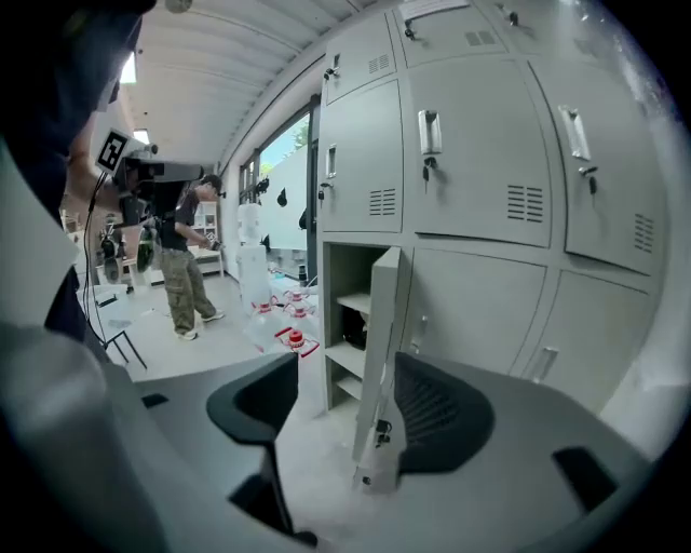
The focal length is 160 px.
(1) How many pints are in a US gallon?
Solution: There are 8 pints in a US gallon.
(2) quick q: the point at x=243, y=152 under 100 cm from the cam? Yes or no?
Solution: no
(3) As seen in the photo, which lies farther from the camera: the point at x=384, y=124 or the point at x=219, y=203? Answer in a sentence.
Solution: The point at x=219, y=203 sits farther back.
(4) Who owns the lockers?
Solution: Can't tell from the photo.
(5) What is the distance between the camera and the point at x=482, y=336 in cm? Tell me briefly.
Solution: Somewhere near 25.5 cm.
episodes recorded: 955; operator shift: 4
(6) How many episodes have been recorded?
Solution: 955 episodes
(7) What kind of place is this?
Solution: An indoor room with lockers.
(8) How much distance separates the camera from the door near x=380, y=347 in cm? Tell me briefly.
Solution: 15.2 cm.
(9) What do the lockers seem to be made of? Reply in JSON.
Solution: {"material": "metal"}
